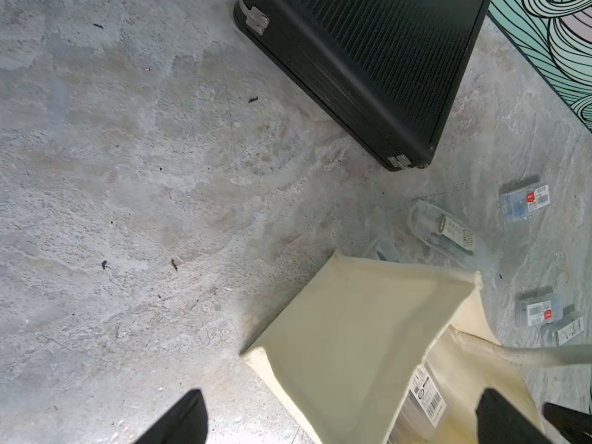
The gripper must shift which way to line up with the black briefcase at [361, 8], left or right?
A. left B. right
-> B
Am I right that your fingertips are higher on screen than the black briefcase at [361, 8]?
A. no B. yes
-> A
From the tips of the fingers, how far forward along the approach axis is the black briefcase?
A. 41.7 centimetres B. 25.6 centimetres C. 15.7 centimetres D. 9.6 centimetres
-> B
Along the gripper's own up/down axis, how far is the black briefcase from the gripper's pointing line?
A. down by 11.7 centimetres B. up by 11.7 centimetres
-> B
